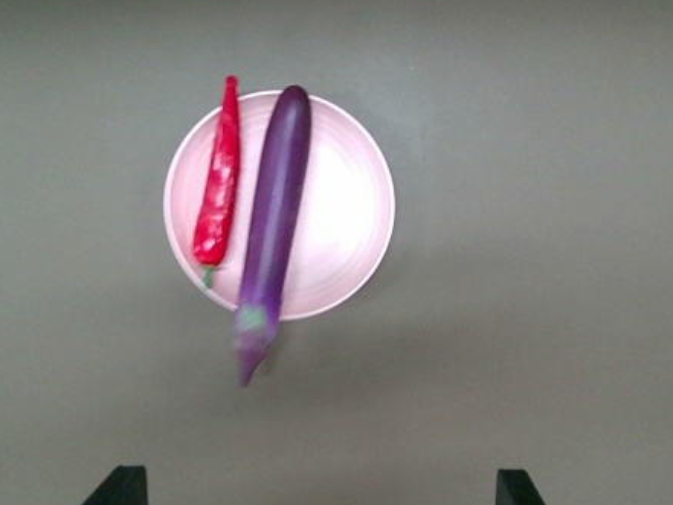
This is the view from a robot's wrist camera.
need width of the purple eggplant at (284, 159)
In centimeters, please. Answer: 3.6 centimeters
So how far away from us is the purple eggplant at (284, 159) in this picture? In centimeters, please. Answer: 49.3 centimeters
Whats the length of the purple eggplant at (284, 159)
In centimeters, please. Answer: 27.1 centimeters
